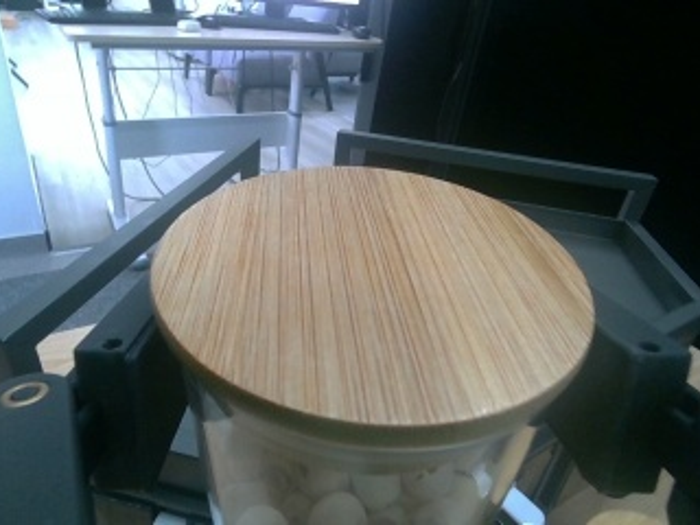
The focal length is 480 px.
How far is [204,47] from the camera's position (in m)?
1.29

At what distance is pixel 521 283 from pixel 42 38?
5395mm

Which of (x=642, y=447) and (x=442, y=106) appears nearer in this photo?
(x=642, y=447)

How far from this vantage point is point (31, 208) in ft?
4.83

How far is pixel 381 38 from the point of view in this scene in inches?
59.82

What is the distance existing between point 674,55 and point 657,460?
1.20m

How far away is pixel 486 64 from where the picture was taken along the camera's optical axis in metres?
1.42

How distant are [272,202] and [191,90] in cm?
317.9

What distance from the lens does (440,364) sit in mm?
51

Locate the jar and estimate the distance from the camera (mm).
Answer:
[366,484], 55 mm

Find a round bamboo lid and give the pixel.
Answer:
(370, 313)

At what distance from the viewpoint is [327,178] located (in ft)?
0.28

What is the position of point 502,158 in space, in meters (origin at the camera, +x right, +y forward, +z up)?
(0.120, 0.388, 0.083)

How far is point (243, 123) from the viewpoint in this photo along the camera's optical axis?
188.4cm

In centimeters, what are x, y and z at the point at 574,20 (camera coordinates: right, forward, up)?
(54.0, 118.4, 58.5)

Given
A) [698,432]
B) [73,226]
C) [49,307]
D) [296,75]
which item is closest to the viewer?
[698,432]

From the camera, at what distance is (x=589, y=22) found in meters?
1.15

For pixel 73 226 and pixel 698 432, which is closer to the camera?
pixel 698 432
